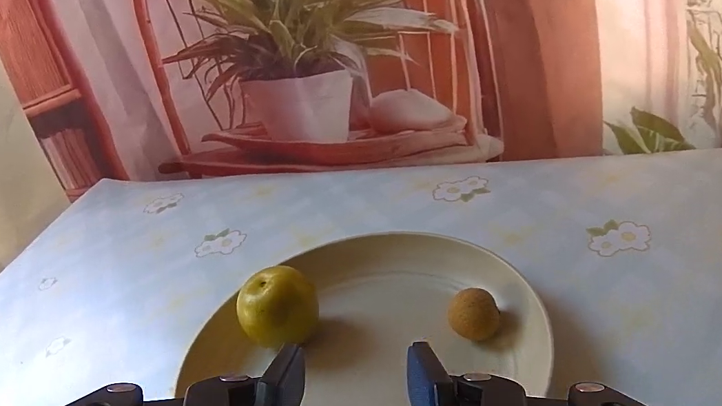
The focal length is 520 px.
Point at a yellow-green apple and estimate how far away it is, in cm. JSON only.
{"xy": [278, 316], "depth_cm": 28.9}
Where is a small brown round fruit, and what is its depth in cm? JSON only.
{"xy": [472, 314], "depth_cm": 26.5}
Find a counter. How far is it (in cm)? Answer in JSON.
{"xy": [688, 304], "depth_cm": 25.4}
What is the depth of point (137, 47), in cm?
60.3
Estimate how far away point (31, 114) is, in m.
0.742
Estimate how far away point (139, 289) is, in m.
0.416
